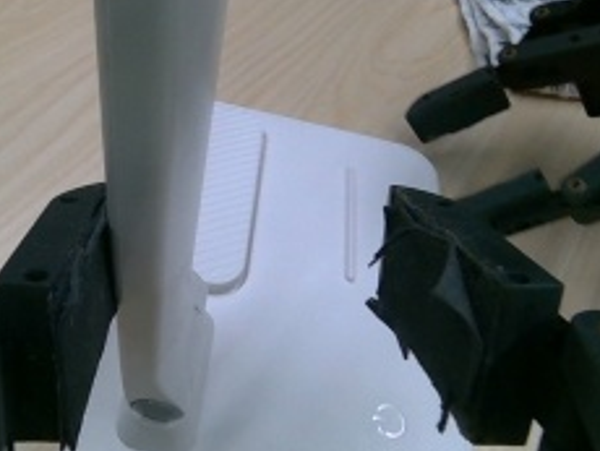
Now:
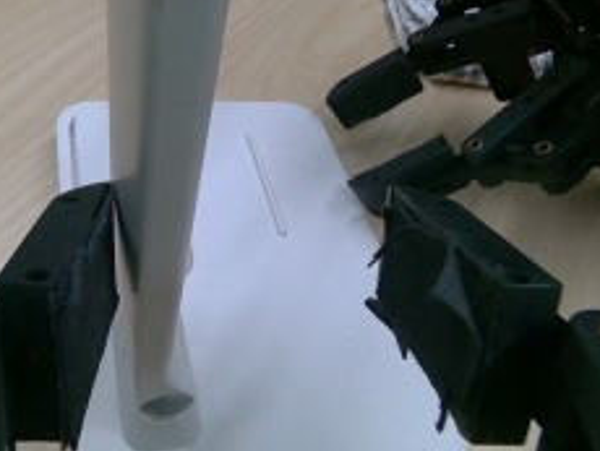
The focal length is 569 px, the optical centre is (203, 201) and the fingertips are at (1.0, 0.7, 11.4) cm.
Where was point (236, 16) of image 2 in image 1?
[301, 20]
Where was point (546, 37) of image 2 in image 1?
out of view
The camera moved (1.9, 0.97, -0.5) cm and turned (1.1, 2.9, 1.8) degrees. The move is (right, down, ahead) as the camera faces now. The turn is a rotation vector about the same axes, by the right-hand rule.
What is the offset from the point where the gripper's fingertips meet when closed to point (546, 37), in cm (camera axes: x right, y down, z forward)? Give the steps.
In image 1: out of view, so can't triangulate
Depth: about 21.9 cm
Right of the camera = (x - centre x) * depth / focal length = (546 - 203) * 21.9 / 569 = 13.2 cm
Down from the camera = (y - centre y) * depth / focal length = (37 - 201) * 21.9 / 569 = -6.3 cm
From the fingertips = (right, down, depth) - fingertips = (13.2, -6.3, 21.9) - (1.0, 0.7, 11.4) = (12.2, -7.0, 10.5) cm
Would the fingertips close on that exact spot? no
